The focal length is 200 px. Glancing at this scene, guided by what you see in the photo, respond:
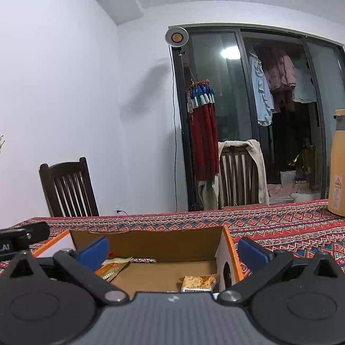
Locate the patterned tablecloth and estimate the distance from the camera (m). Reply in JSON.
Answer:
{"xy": [306, 233], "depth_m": 0.362}

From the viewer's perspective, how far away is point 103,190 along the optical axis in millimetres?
1434

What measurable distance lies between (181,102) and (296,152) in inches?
106.50

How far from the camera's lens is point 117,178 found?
5.618ft

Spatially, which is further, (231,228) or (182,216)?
(182,216)

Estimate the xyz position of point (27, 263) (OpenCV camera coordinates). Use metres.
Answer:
(-0.067, 0.040, 0.065)

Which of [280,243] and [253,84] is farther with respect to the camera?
[253,84]

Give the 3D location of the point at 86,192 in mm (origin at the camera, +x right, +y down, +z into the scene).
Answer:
(-536, 114, 1143)

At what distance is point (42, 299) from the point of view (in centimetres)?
4.2

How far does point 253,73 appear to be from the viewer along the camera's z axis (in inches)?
82.60

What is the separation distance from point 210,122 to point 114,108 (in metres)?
0.918

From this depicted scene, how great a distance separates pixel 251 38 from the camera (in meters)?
1.920

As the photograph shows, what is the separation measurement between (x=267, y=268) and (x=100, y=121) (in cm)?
160.4

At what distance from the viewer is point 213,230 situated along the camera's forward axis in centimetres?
32.8

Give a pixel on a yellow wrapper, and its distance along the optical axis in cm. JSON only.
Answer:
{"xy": [114, 265], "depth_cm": 31.7}

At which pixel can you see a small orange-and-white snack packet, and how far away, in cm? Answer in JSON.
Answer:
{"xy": [197, 282], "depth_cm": 23.7}

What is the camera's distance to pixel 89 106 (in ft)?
4.313

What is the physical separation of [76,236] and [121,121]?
5.456ft

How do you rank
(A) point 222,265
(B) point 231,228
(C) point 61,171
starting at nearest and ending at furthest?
1. (A) point 222,265
2. (B) point 231,228
3. (C) point 61,171

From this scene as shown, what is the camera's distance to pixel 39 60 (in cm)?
75.9
